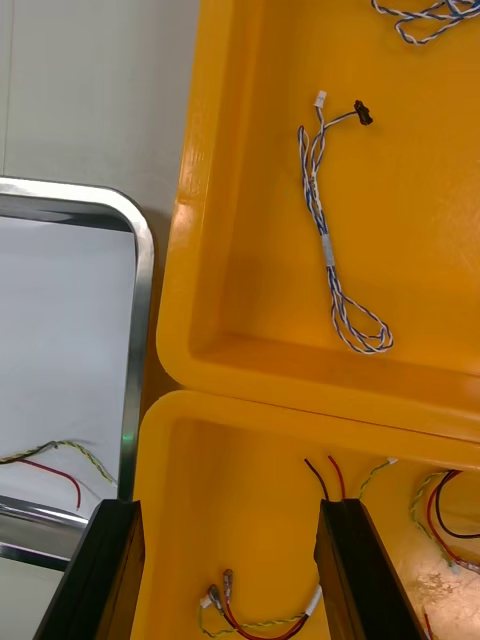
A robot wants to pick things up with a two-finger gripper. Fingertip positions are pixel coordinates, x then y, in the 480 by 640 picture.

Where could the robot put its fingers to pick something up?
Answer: [[340, 129], [381, 104]]

